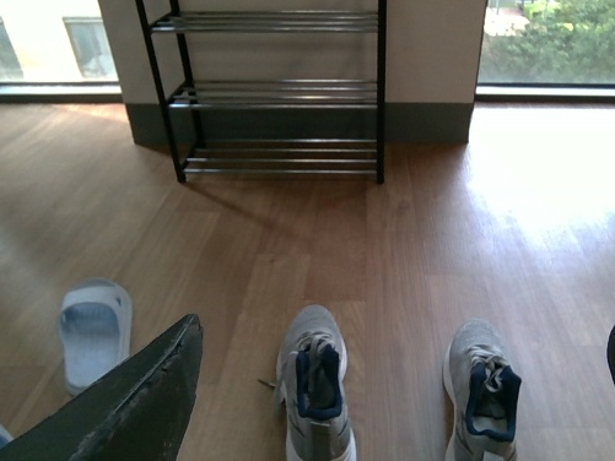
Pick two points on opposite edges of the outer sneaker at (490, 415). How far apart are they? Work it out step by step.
Real span ≈ 6.9 cm
Edge pixels: (454, 415), (516, 415)
Apparent span = 516 - 454 = 62 px
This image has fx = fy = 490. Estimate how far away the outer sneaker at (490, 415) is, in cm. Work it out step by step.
Distance = focal length · real span / apparent span = 490 · 6.9 / 62 = 54.5 cm
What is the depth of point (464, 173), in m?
1.233
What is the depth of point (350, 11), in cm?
116.8
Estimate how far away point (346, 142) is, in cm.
134.8
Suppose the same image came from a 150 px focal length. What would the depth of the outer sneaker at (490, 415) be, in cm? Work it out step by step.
Distance = focal length · real span / apparent span = 150 · 6.9 / 62 = 16.7 cm
